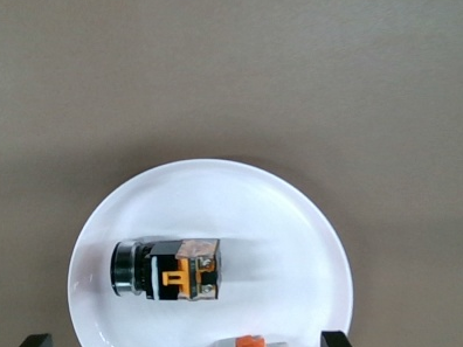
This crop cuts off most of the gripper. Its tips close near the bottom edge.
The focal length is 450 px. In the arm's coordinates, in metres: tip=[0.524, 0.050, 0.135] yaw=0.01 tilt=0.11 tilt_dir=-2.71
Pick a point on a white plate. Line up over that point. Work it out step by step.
White plate: at (285, 291)
Spot straight below the gripper: (214, 243)
Gap right in the image ≈ 0.045 m
Gap up in the image ≈ -0.038 m
Image right, in the arm's axes = (cos(yaw), sin(yaw)) = (cos(0.01), sin(0.01)) = (1.000, 0.010)
Image up, in the arm's axes = (-sin(yaw), cos(yaw)) = (-0.010, 1.000)
Move = gap right × image right + gap up × image up = 0.045 × (1.000, 0.010) + (-0.038) × (-0.010, 1.000) = (0.045, -0.038) m
New position = tip + move = (0.524, 0.050) + (0.045, -0.038) = (0.569, 0.012) m
Distance to move = √(0.045² + (-0.038)²) = 0.059 m
Lined up already (within 0.02 m)? 0.059 ≥ 0.02, so no
